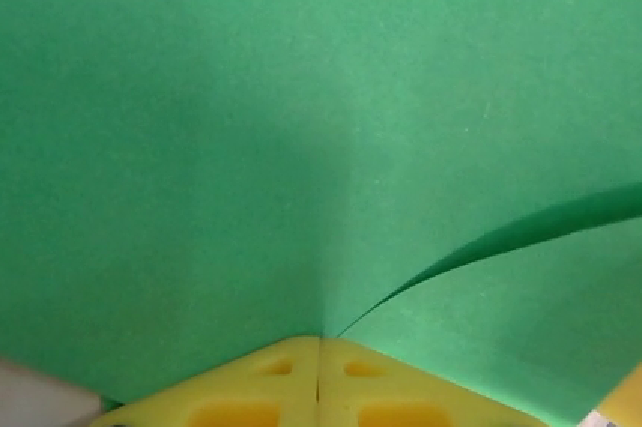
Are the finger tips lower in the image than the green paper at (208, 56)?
yes
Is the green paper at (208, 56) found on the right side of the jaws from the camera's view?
no
